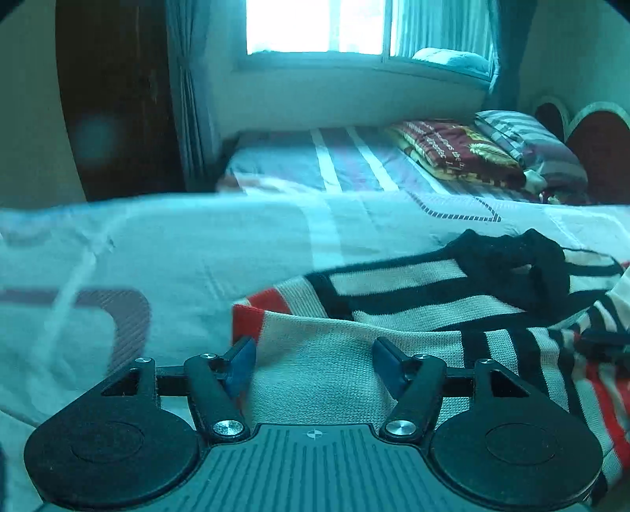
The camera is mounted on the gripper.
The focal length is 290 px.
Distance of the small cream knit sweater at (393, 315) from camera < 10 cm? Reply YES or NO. NO
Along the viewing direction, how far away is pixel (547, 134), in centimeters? 111
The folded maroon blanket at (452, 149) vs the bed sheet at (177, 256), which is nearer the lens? bed sheet
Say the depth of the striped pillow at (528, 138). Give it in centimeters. 109
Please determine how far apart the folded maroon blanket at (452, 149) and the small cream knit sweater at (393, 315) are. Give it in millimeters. 1159
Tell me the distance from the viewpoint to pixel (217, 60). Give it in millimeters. 1210
